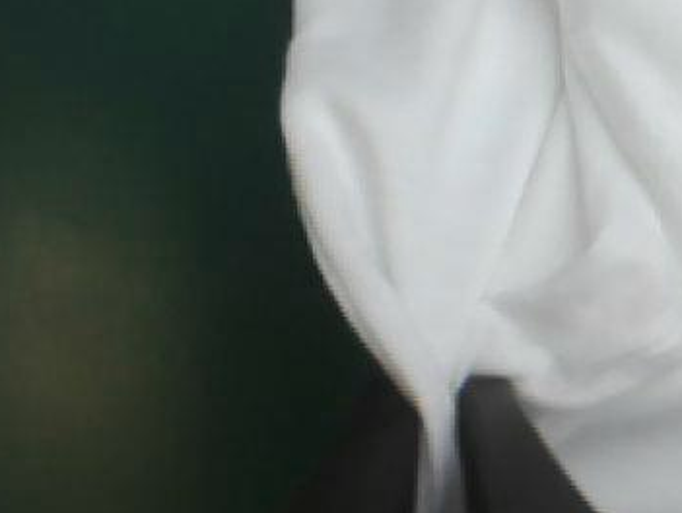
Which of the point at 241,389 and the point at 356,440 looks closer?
the point at 356,440

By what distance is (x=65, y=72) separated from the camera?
0.200m

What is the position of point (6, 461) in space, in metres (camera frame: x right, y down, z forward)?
(-0.067, 0.041, 0.209)

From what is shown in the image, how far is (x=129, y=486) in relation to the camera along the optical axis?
0.205m

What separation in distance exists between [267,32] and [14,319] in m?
0.078

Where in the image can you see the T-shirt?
[679, 183]

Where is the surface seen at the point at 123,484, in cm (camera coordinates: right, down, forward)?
(-4.4, 4.6, 20.6)

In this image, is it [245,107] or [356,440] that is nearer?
[356,440]

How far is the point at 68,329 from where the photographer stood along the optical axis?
0.205 m

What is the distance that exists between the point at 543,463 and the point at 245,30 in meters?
0.127

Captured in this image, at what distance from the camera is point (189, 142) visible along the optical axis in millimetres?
198

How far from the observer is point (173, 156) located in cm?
19.9

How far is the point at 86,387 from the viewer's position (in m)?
0.205

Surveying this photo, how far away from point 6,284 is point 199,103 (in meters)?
0.054

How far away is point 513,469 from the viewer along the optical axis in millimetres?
92

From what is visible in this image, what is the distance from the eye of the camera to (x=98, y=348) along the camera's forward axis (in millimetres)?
204
